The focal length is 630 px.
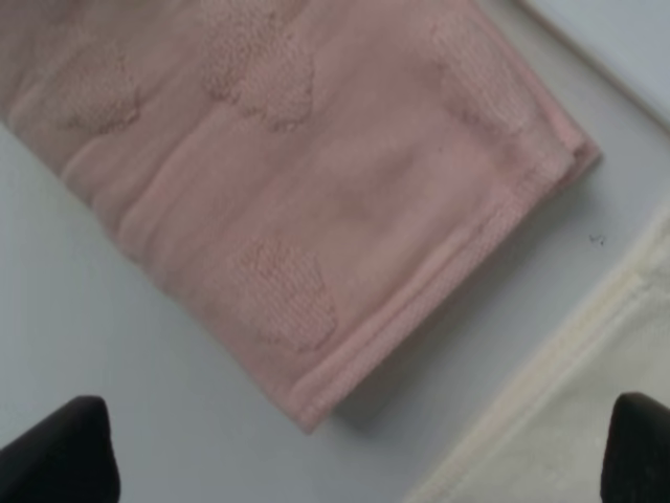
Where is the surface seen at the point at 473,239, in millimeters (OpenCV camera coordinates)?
(40, -5, 180)

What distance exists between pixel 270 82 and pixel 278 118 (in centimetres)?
1.1

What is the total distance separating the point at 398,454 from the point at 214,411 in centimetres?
6.0

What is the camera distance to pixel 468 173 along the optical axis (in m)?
0.185

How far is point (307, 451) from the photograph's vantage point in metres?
0.199

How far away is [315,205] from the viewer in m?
0.191

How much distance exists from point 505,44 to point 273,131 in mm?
72

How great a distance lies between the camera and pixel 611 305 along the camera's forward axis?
0.606 ft

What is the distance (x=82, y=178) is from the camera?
0.648 feet

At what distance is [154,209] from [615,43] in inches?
5.61

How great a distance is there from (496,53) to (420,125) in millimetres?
29

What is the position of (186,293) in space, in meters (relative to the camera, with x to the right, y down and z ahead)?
(-0.046, 0.012, 0.197)

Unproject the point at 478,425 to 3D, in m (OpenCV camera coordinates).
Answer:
(0.044, 0.051, 0.192)

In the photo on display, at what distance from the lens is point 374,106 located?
0.622ft

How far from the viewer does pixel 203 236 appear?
192mm

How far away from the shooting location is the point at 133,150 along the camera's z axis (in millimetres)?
192

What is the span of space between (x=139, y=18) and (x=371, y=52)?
0.230ft

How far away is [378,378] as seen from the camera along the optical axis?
19.5 centimetres
